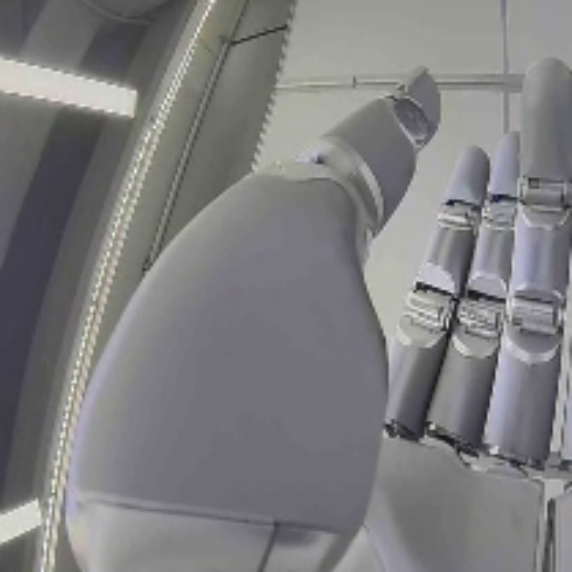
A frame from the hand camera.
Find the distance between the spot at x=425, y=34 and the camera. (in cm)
109.9 centimeters.
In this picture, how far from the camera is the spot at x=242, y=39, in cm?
200.9 centimeters.
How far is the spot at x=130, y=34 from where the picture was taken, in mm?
1870 millimeters.
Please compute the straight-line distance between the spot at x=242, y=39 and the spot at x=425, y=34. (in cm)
127.1 centimeters.
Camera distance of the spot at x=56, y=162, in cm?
164.4 centimeters.
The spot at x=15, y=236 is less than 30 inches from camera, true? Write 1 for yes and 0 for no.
0
